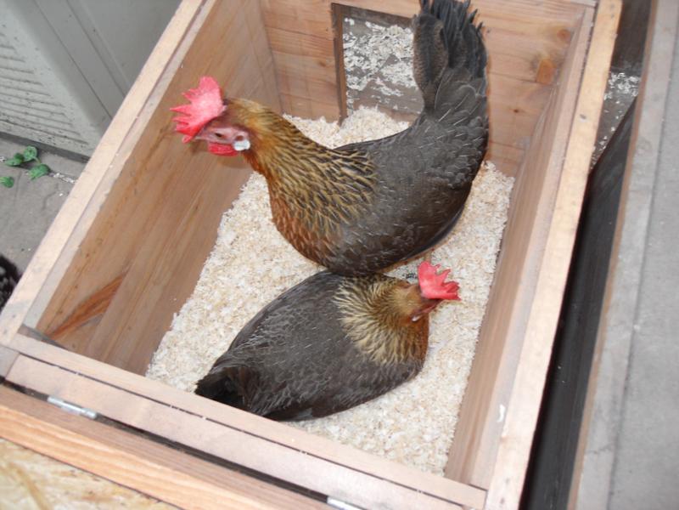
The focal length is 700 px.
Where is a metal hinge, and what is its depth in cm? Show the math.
Position in the image: (72, 408)
Edges: (47, 398), (96, 416)
Size in the image = sqrt((96 - 47)^2 + (416 - 398)^2) = 52 px
Physical size: about 4.8 cm
Depth = focal length * physical size / size in the image = 700 * 4.8 / 52 = 64.6 cm
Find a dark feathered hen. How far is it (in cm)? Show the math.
Position in the image: (328, 344)
Edges: (203, 395), (455, 293)
Size in the image = sqrt((455 - 203)^2 + (395 - 293)^2) = 272 px
Physical size: about 32.6 cm
Depth = focal length * physical size / size in the image = 700 * 32.6 / 272 = 83.9 cm
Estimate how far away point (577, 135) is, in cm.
72.3
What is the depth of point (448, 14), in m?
0.817
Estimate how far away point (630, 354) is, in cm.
60.8
